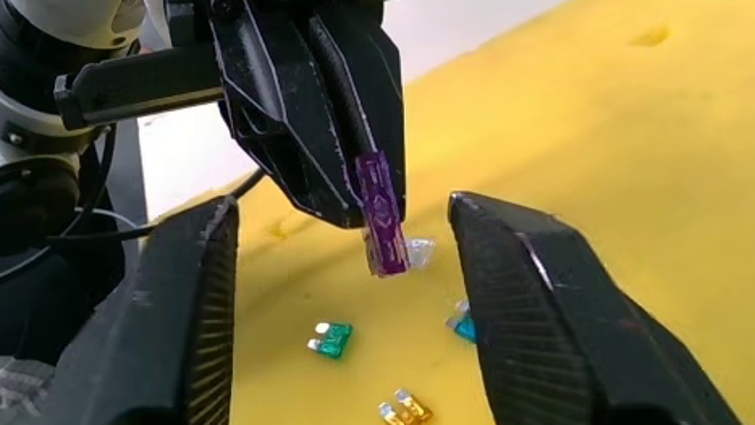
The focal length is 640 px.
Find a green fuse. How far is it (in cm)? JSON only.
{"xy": [332, 333], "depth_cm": 31.6}
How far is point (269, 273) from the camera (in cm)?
36.7
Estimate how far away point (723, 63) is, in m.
0.35
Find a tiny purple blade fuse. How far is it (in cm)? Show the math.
Location: (382, 235)
Opposite edges: (369, 154), (391, 275)
Apparent size = sqrt((391 - 369)**2 + (275 - 154)**2) = 123 px
Real size ~ 2.0 cm
Distance = focal length * real size / apparent size = 640 * 2.0 / 123 = 10.4 cm
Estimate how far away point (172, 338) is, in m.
0.06
